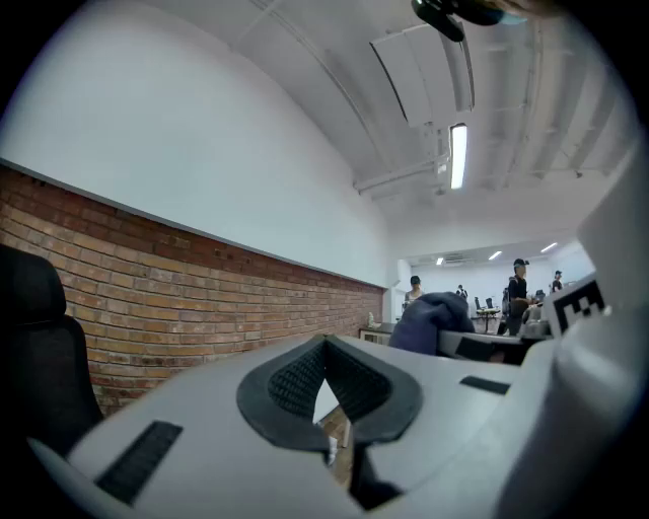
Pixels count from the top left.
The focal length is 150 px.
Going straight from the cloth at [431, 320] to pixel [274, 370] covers 17 centimeters.
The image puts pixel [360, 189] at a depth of 216 centimeters.
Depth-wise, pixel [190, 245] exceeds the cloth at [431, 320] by 49 centimeters.
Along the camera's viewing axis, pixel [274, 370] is 6 centimeters out.
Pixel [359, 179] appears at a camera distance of 230 centimeters.
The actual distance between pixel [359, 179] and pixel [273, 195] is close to 186 centimeters.
